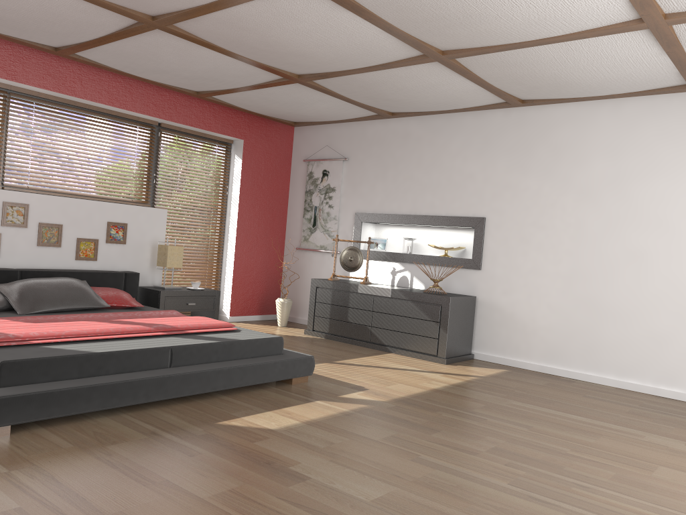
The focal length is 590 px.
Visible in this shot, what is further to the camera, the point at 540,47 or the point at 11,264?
the point at 11,264

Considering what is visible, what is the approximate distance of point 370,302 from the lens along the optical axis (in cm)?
589

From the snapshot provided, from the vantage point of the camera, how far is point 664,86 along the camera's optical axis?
4481 mm

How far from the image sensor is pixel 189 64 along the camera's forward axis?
477 centimetres

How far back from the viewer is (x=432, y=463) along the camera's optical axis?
9.08ft

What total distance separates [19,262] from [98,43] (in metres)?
1.92

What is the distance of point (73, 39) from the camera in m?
4.48

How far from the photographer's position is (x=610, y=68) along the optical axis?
159 inches

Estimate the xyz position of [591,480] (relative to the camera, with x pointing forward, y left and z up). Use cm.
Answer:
(271, -113, -102)

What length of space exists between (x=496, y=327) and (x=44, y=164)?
173 inches

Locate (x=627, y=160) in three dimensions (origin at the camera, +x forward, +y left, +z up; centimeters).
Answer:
(495, -237, 81)

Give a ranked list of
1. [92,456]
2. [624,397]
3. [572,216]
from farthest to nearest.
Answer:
[572,216], [624,397], [92,456]

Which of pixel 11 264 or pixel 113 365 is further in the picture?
pixel 11 264

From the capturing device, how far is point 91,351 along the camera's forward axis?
313 centimetres

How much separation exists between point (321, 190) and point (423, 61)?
2960mm

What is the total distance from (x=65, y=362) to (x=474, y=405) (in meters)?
2.49

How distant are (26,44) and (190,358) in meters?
3.04

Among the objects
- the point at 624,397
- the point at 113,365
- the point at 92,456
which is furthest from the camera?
the point at 624,397

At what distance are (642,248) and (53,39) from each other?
4.93 metres

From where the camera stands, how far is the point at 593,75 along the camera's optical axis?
419 cm

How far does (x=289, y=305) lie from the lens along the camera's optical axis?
680 centimetres

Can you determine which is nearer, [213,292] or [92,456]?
[92,456]

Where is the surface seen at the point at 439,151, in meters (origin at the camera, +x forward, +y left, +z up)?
(6.10, -0.99, 1.08)
